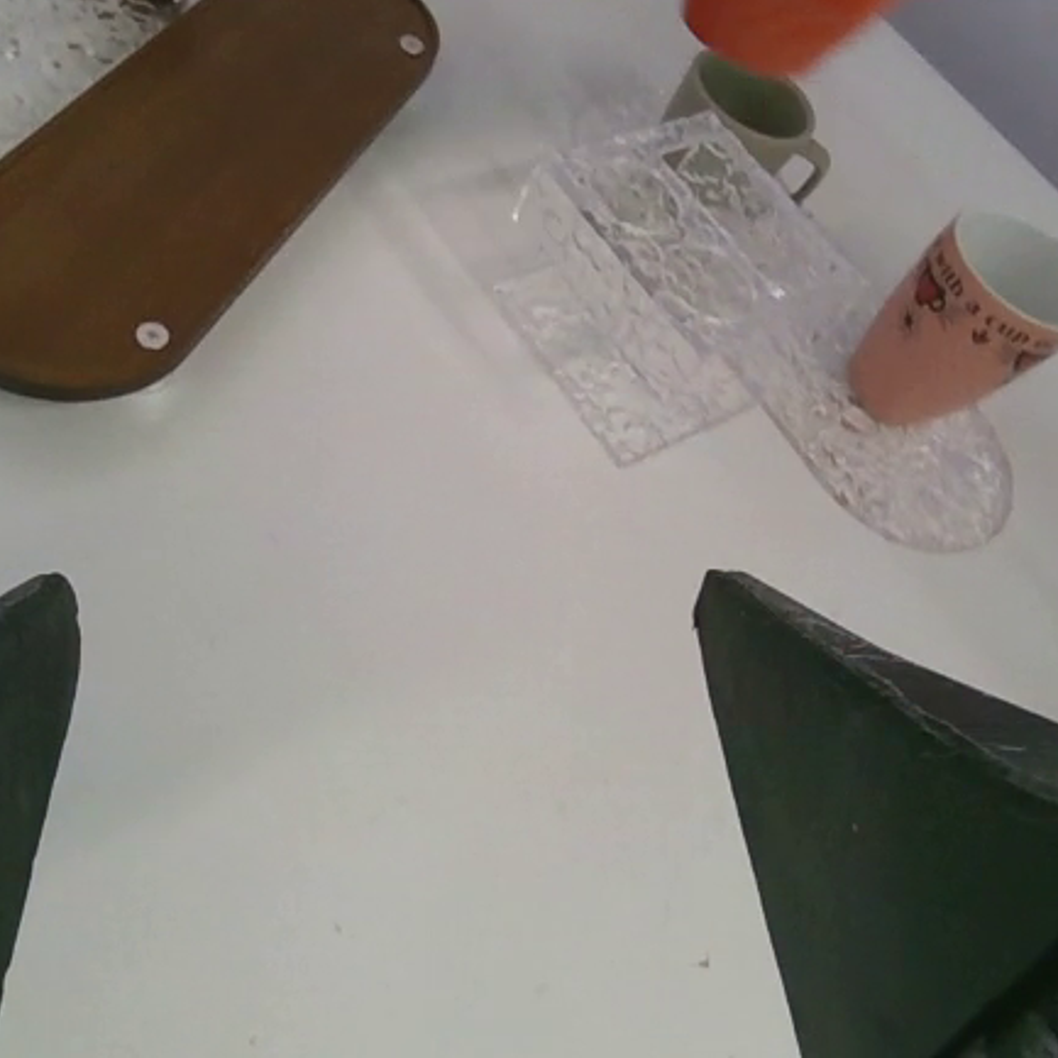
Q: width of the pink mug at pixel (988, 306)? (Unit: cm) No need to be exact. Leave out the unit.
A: 6
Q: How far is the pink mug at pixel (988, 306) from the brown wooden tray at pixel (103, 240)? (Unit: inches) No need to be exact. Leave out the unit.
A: 13
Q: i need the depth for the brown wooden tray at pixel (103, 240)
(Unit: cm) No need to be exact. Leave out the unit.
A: 38
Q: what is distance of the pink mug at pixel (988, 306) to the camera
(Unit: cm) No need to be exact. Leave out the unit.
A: 41
